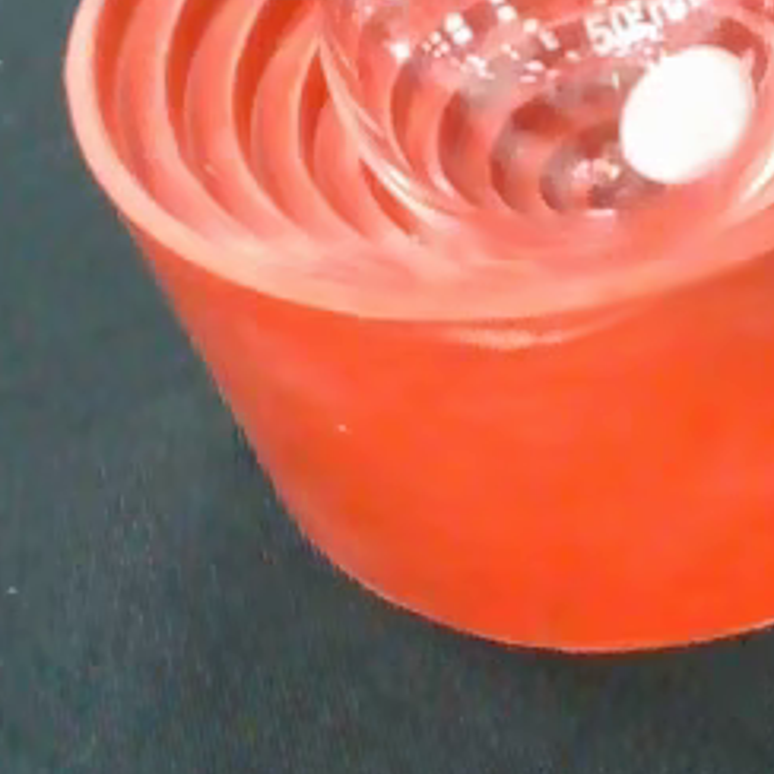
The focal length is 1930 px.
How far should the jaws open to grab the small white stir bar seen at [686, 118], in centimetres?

around 1.3 centimetres

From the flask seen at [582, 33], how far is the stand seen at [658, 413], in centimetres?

around 3.4 centimetres

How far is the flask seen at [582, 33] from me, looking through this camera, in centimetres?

around 16.6 centimetres

